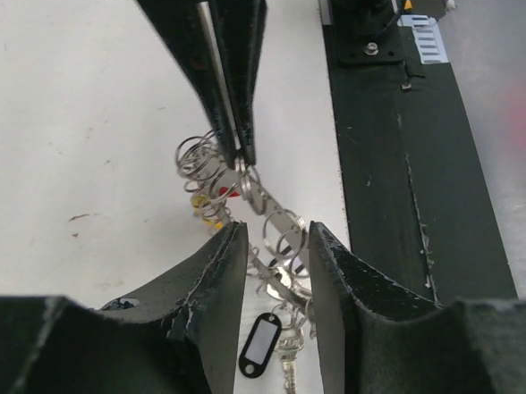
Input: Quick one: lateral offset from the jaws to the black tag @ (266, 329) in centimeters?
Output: Left: 1.0 cm.
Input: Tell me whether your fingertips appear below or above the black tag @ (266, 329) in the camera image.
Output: Above.
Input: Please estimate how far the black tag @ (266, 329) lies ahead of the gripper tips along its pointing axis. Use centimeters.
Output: 2.2 cm.
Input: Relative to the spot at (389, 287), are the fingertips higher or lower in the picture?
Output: Higher.
